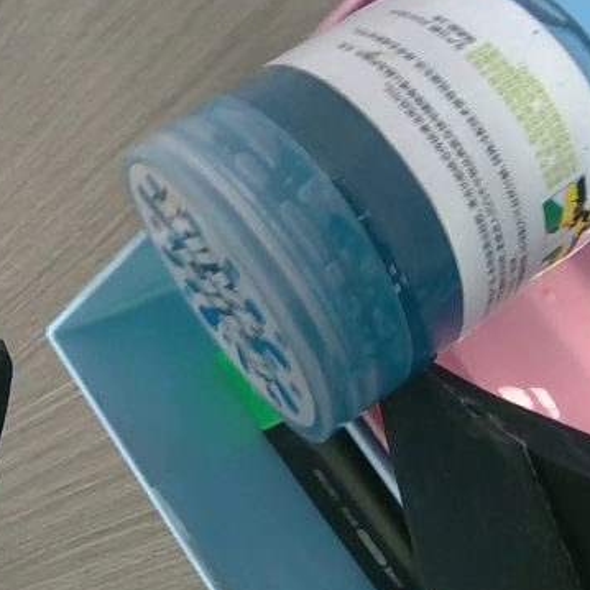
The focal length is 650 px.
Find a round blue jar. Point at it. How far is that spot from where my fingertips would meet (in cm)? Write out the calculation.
Where the fingertips would meet: pixel (200, 355), depth: about 14.9 cm
Round blue jar: pixel (342, 211), depth: about 9.4 cm
Forward = object depth - fingertip depth = 9.4 - 14.9 = -5.5 cm
Right of the fingertips: about 2.2 cm
Down from the fingertips: about -2.8 cm
Total distance = sqrt(forward^2 + right^2 + down^2) = sqrt((-5.5)^2 + 2.2^2 + (-2.8)^2) = 6.6 cm
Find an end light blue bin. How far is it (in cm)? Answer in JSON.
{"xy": [288, 585], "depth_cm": 20.5}
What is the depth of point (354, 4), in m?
0.133
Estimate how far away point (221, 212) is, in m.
0.095
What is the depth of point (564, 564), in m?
0.074
